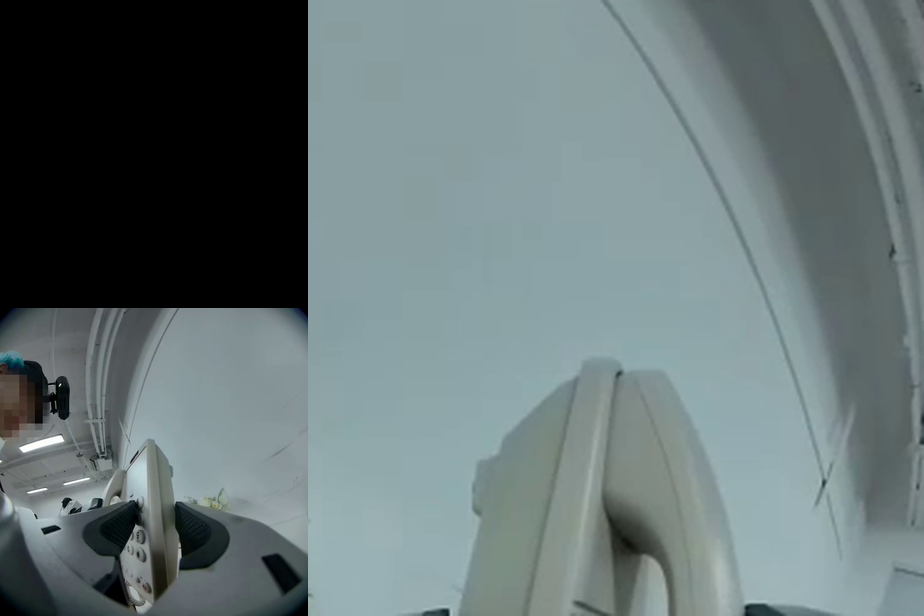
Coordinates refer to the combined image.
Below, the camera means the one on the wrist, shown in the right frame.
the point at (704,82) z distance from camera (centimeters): 116
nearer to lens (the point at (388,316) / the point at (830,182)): point at (388,316)
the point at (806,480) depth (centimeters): 134
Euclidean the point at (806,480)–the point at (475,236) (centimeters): 149
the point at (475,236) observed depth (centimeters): 58
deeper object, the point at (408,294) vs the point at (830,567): point at (830,567)
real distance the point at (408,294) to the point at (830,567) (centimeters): 234
